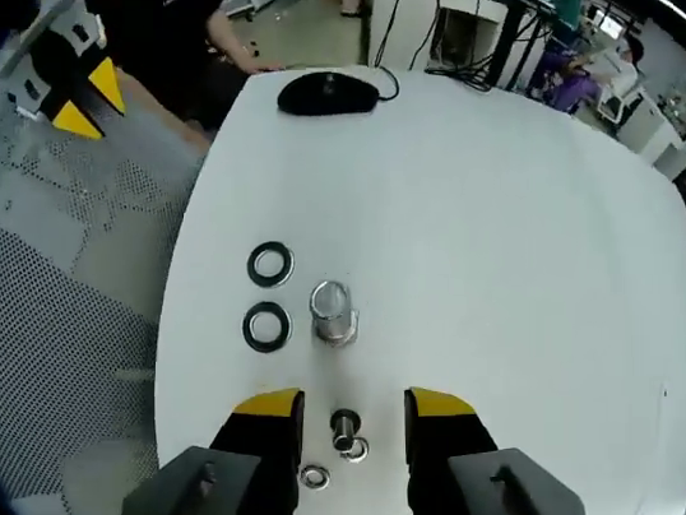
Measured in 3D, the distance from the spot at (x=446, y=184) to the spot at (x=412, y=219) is 6 cm.
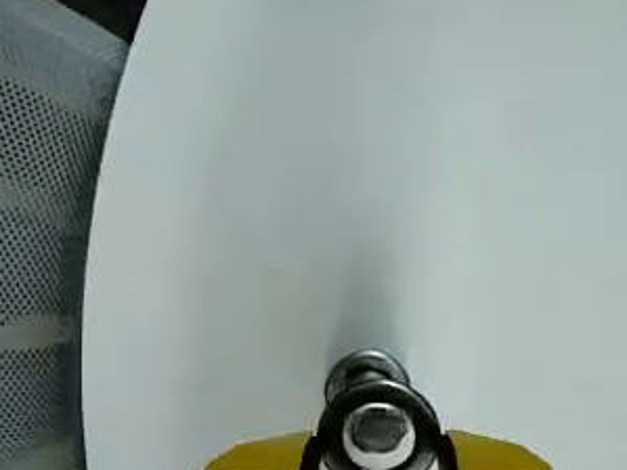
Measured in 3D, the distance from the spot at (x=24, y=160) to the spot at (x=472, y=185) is 22 cm.
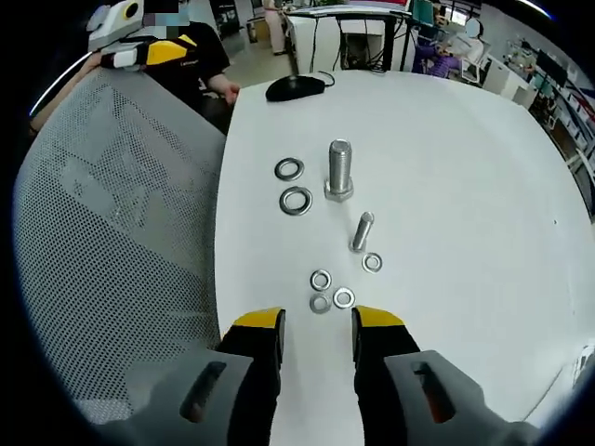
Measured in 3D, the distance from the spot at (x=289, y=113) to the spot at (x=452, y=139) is 27 cm.
